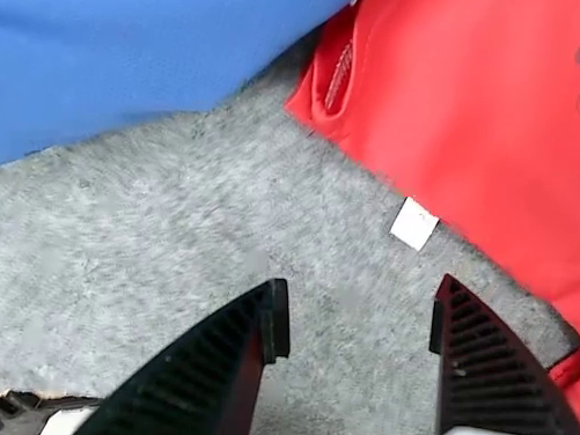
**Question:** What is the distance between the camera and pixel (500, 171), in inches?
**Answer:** Around 7.5 in.

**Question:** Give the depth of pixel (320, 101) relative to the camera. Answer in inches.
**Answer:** Around 7.0 in.

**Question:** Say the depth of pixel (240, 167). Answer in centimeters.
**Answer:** Around 21.2 cm.

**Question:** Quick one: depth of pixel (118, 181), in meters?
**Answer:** Around 0.216 m.

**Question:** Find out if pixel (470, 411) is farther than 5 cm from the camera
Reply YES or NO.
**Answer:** YES.

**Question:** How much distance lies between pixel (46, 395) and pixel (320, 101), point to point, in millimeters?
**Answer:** Around 203 mm.

